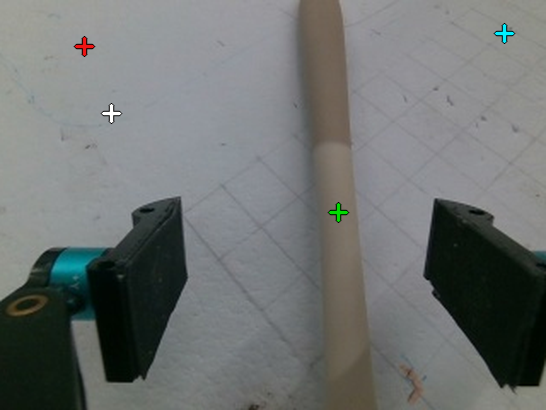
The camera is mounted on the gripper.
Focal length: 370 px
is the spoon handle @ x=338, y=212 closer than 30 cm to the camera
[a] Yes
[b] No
a
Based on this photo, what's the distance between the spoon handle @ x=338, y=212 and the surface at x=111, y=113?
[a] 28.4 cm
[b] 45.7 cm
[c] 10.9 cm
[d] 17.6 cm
c
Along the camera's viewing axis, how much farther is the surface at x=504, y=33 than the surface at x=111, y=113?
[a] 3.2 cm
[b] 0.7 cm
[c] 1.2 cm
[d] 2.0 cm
a
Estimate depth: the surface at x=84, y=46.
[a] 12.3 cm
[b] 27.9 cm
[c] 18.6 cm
c
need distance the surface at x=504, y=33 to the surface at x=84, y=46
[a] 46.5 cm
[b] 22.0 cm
b
